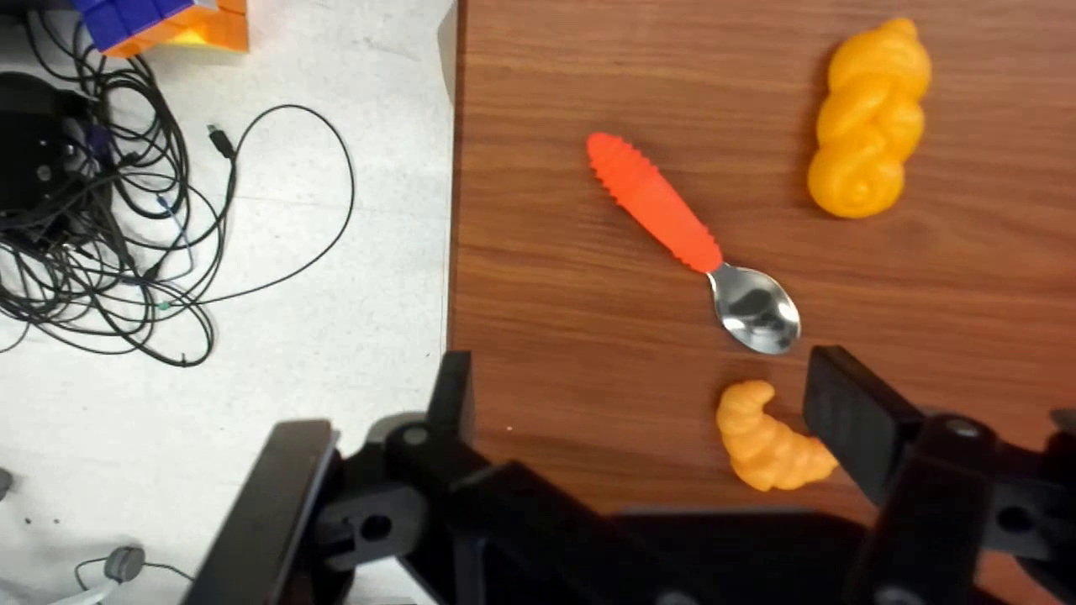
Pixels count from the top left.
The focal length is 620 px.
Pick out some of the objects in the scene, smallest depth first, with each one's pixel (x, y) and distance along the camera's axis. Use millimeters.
1. yellow braided bread toy: [871, 120]; 252 mm
2. spoon with red handle: [750, 304]; 294 mm
3. yellow braided bread toy: [765, 453]; 300 mm
4. black electronic device: [39, 122]; 1031 mm
5. black cable: [128, 246]; 1200 mm

